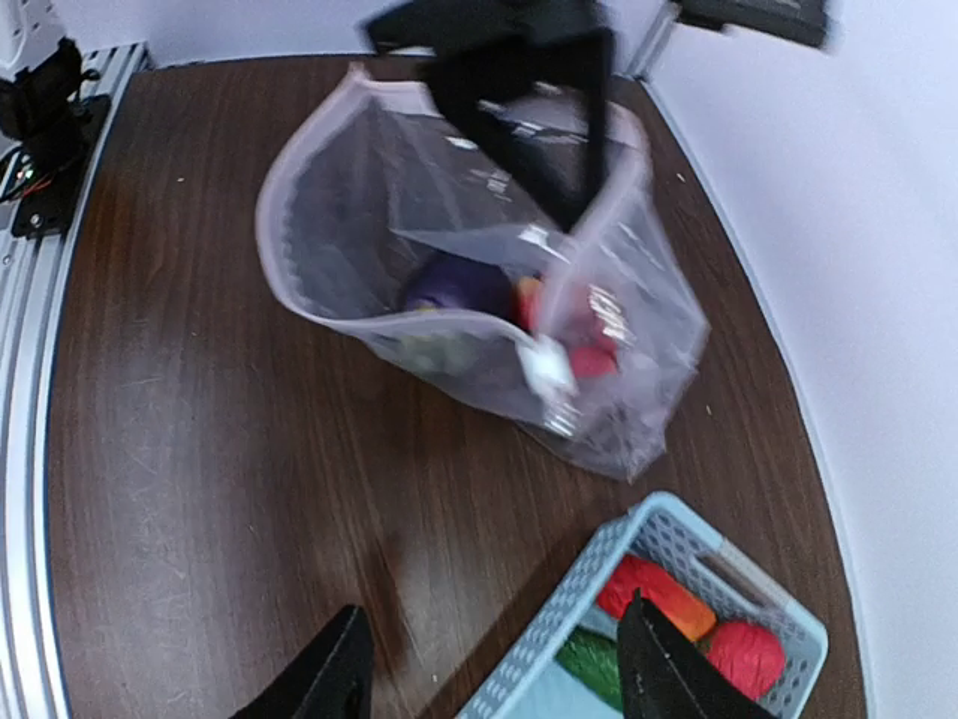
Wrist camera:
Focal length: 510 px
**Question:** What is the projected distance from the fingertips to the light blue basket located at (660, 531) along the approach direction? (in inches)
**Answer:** 7.2 inches

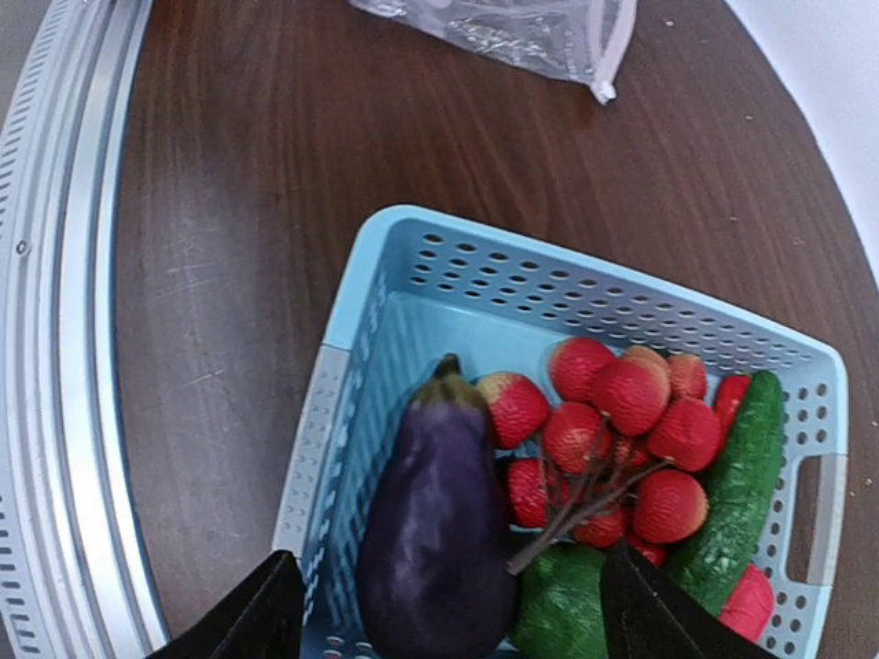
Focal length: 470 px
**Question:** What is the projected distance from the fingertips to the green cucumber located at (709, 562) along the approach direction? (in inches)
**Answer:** 2.3 inches

